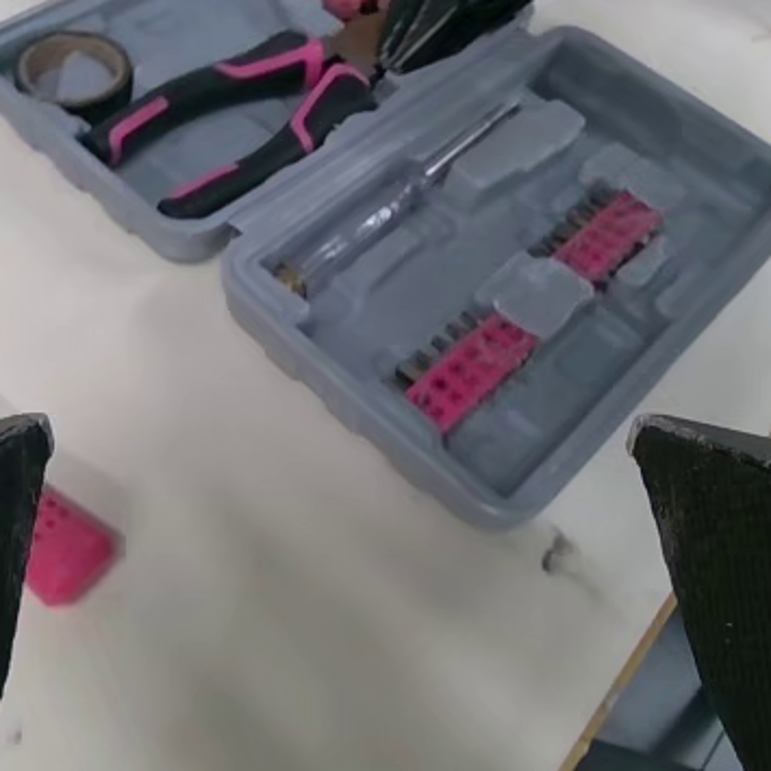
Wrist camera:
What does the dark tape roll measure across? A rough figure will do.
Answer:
Just about 44mm.
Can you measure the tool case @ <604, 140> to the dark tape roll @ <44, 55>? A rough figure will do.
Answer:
That's roughly 212mm.
